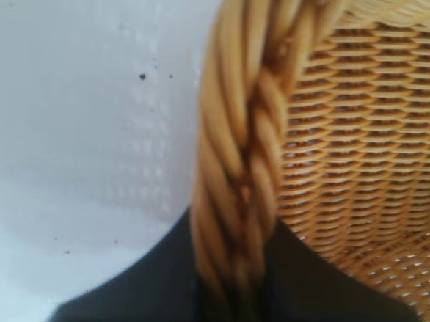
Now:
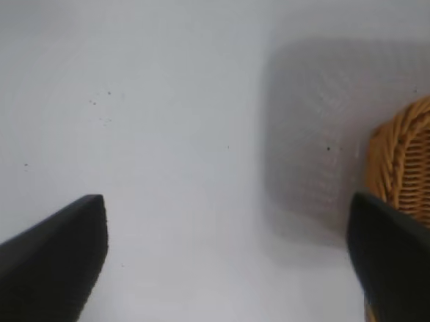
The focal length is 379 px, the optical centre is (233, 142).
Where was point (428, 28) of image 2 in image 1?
out of view
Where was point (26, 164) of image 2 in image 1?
out of view
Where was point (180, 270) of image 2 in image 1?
out of view
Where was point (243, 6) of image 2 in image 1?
out of view
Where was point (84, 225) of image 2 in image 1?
on the gripper
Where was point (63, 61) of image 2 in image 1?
out of view
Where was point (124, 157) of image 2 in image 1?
out of view
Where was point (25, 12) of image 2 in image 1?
out of view
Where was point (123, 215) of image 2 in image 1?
out of view
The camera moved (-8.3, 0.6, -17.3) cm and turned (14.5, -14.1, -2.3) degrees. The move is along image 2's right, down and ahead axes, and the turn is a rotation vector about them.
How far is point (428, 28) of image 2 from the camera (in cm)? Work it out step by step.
Same point in image 1: out of view, so can't triangulate
Estimated depth ≈ 31.6 cm
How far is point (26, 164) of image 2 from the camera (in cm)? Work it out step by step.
Same point in image 1: out of view, so can't triangulate
Estimated depth ≈ 30.0 cm
